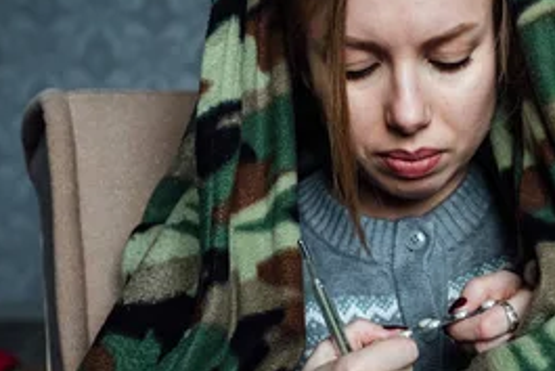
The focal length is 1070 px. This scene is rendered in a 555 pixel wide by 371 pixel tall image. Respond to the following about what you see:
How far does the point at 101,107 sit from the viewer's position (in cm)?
113

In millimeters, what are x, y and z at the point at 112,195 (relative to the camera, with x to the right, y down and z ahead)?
(-166, 11, 1101)

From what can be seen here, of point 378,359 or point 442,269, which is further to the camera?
point 442,269

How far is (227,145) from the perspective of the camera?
3.28ft

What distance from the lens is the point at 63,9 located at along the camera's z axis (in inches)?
142

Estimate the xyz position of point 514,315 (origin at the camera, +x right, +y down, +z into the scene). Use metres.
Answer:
(0.20, 0.11, 0.91)

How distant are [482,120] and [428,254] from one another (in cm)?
15

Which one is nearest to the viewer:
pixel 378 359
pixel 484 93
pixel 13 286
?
pixel 378 359

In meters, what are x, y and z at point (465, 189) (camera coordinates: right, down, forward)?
(0.19, 0.00, 1.05)

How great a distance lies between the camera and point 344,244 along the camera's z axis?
104 cm

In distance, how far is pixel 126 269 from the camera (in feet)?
3.32

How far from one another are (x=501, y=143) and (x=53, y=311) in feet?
1.64

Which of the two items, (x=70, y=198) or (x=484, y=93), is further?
(x=70, y=198)

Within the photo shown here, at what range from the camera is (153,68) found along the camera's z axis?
12.0ft

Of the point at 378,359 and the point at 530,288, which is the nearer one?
the point at 378,359

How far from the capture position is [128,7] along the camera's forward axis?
3.62 meters

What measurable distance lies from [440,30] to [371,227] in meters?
0.24

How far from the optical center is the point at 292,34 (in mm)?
1028

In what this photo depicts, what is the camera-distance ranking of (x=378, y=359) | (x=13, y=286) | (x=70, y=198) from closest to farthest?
(x=378, y=359), (x=70, y=198), (x=13, y=286)

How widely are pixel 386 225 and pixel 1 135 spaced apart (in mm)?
2781

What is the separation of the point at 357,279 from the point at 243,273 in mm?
121

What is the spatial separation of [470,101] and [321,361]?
0.26 metres

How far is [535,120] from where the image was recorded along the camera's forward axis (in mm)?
986
